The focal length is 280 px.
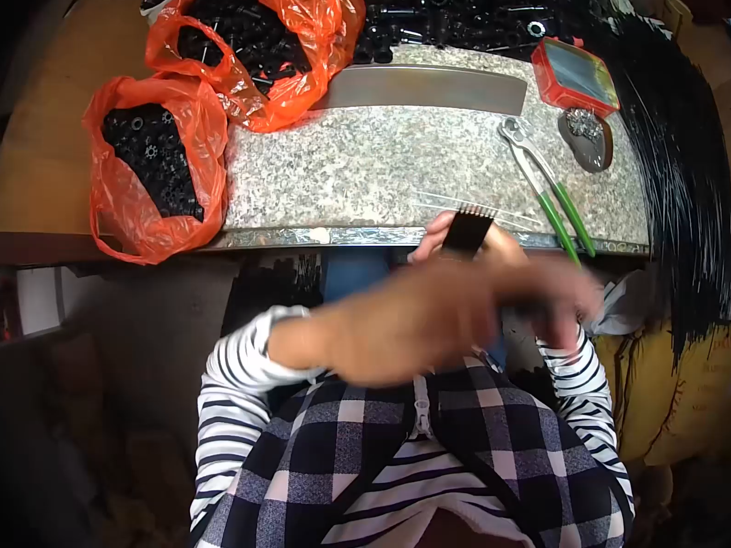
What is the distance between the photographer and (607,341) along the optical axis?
2.651 ft

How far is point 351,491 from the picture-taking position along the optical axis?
0.144 metres

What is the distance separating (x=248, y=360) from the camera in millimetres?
208

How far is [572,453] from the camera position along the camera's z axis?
0.460 feet

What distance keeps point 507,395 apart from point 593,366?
0.166 metres

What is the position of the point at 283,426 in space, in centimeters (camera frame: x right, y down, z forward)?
(-7.3, 13.2, 21.4)

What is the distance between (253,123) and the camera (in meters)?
0.295

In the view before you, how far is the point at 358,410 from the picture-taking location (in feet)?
0.665

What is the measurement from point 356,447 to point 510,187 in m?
0.307

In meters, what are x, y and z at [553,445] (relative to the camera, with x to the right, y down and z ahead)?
(0.145, 0.137, 0.156)

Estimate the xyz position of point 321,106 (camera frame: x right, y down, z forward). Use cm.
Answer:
(-5.6, -20.0, 29.4)

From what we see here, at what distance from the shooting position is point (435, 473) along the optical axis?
0.150m

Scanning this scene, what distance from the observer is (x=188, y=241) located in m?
0.284

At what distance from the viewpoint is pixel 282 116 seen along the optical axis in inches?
11.16

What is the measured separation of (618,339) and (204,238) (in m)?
1.334
